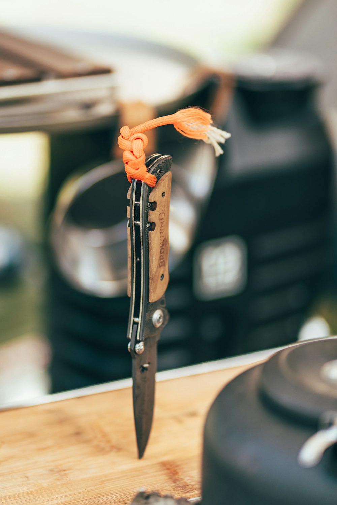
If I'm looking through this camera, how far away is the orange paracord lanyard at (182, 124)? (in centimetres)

45.3 centimetres

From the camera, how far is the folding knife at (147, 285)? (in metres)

0.459 metres

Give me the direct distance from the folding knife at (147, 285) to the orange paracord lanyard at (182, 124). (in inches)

3.2 inches

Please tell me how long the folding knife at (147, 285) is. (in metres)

0.150 metres

